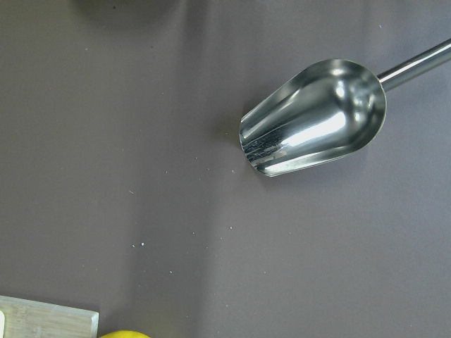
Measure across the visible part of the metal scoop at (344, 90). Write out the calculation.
Actual size ≈ 8.7 cm
Edge pixels: (329, 60), (369, 140)
Size in the image = √((369 − 329)² + (140 − 60)²) = 89 px
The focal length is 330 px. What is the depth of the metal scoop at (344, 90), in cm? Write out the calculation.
Depth = focal length × actual size / size in the image = 330 × 8.7 / 89 = 32.3 cm
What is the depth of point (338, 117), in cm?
32.8
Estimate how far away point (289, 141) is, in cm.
33.9
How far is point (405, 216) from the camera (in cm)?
34.8
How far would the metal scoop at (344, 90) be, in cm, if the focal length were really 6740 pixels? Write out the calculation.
Depth = focal length × actual size / size in the image = 6740 × 8.7 / 89 = 658.9 cm
